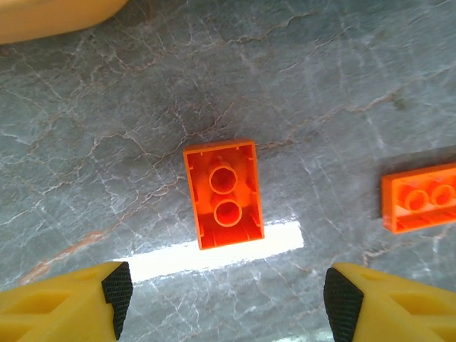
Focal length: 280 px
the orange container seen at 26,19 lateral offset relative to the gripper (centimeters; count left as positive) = 6.3
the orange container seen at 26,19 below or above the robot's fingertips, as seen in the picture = above
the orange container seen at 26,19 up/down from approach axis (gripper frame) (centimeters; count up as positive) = 7.7
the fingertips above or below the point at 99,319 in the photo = above
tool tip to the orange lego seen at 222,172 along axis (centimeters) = 4.9
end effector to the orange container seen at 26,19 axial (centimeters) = 2.8
